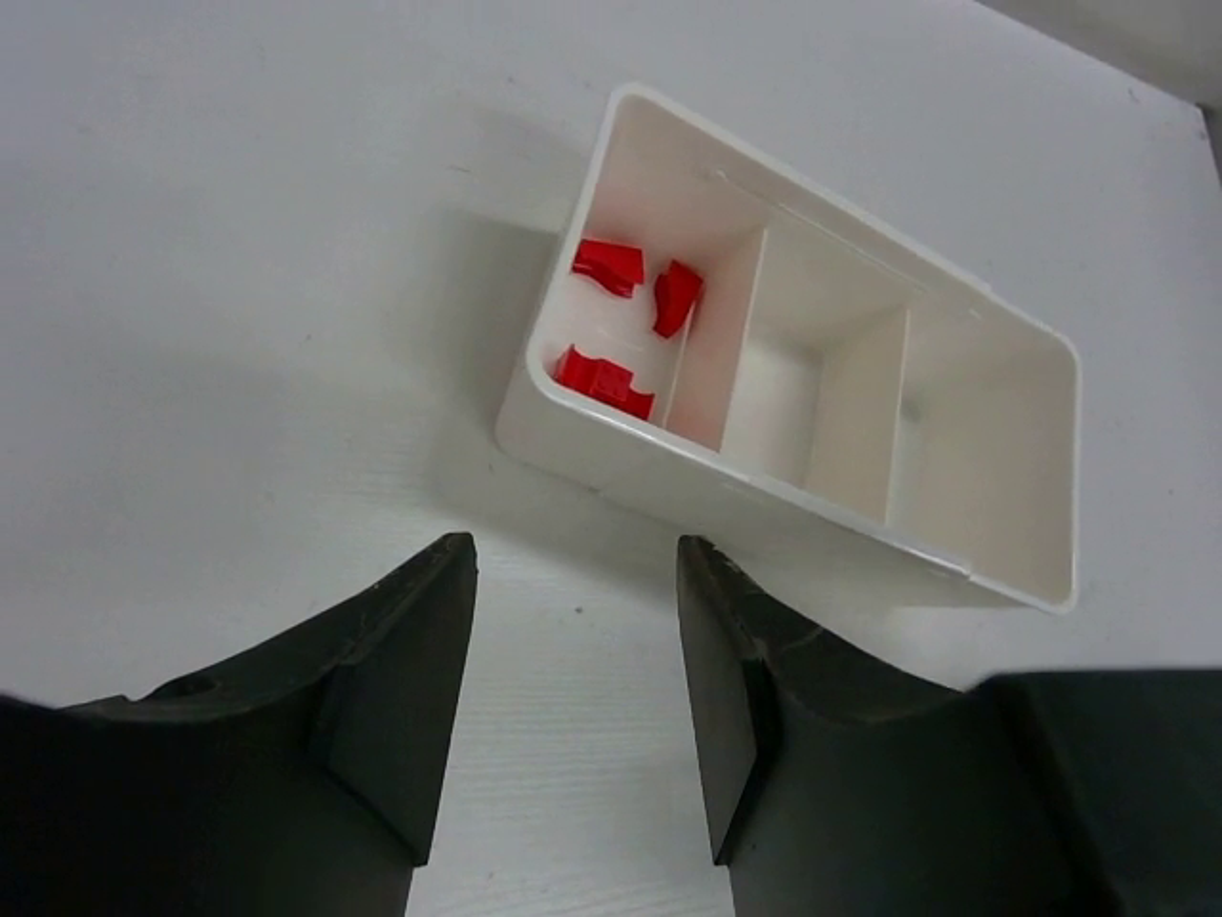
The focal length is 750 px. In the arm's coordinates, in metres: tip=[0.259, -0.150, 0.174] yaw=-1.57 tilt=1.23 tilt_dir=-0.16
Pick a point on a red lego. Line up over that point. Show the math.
Red lego: at (676, 287)
Where the gripper would land: (431, 627)
Gap right in the image ≈ 0.104 m
Gap up in the image ≈ 0.165 m
Image right, in the arm's axes = (cos(yaw), sin(yaw)) = (cos(-1.57), sin(-1.57)) = (0.001, -1.000)
Image up, in the arm's axes = (-sin(yaw), cos(yaw)) = (1.000, 0.001)
Move = gap right * image right + gap up * image up = 0.104 * (0.001, -1.000) + 0.165 * (1.000, 0.001) = (0.165, -0.104) m
New position = tip + move = (0.259, -0.150) + (0.165, -0.104) = (0.424, -0.254) m
Length of the move = sqrt(0.165^2 + (-0.104)^2) = 0.195 m
Lined up to begin with (within 0.02 m)? 0.195 >= 0.02, so no
